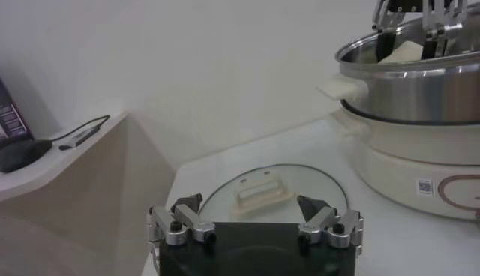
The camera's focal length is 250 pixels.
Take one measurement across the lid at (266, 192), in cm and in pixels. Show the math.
Physical size ~ 26.7 cm
Edges: (215, 192), (345, 194)
Size in the image = sqrt((345 - 215)**2 + (194 - 192)**2) = 130 px
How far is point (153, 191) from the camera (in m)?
0.78
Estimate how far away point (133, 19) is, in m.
0.58
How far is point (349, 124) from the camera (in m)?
0.36
